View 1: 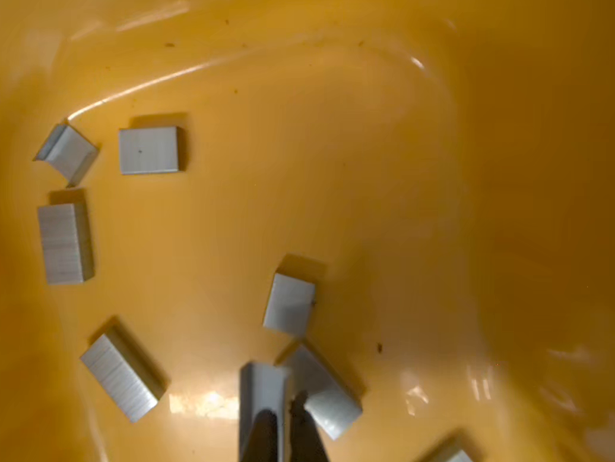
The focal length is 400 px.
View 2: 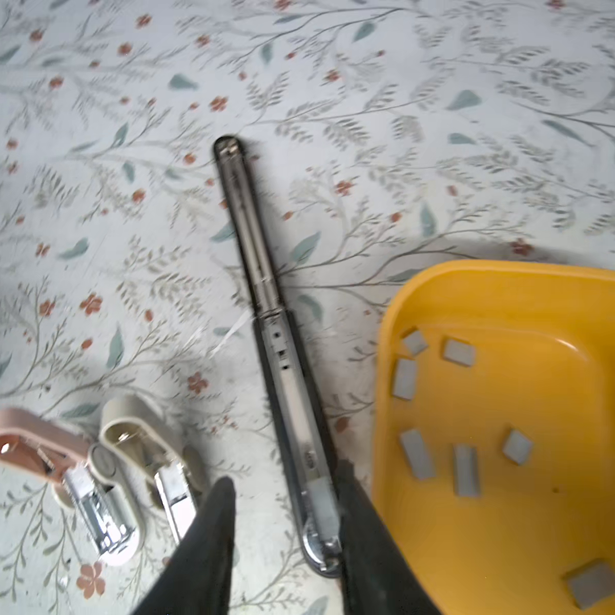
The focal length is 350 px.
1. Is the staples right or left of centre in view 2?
Right.
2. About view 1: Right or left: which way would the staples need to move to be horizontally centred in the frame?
Right.
